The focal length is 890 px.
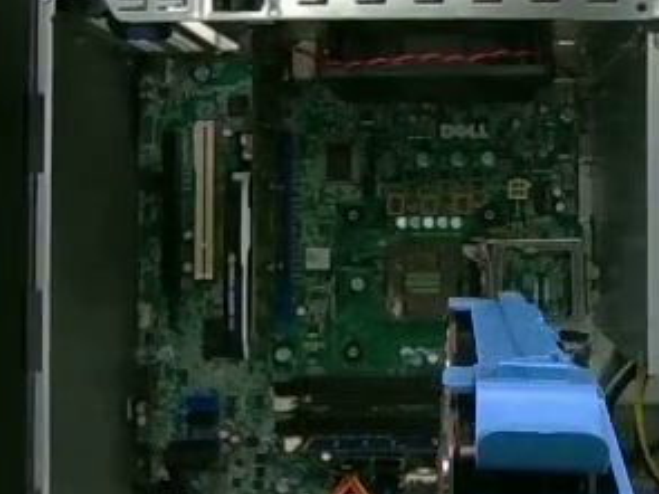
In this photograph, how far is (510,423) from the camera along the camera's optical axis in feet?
0.399

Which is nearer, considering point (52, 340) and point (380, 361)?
point (52, 340)

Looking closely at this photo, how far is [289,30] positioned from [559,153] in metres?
0.185

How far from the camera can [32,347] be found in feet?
1.181

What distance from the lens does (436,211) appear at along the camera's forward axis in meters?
0.480

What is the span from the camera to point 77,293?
0.401m

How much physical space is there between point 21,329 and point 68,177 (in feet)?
0.218

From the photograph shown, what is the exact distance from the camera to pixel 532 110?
18.72 inches

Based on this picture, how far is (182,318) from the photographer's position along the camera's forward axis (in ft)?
1.673

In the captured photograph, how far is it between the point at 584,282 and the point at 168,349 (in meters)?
0.230

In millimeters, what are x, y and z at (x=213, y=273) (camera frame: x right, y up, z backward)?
(-61, -14, -495)

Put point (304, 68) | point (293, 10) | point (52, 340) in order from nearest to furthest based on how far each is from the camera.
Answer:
point (293, 10)
point (52, 340)
point (304, 68)

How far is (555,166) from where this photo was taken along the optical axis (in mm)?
475

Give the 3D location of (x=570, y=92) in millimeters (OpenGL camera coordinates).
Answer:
(133, 85, -472)

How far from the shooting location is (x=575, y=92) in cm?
47.3

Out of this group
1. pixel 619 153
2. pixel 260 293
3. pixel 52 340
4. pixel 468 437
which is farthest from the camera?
pixel 260 293

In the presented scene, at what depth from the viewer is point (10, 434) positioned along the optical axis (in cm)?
35.9

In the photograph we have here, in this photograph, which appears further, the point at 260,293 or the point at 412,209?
the point at 412,209

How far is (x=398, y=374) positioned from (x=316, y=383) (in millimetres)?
45

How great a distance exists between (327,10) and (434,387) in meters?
0.233

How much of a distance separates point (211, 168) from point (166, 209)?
0.035 meters

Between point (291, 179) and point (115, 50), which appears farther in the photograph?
point (291, 179)

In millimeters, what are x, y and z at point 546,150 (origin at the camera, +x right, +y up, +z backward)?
(119, 53, -475)
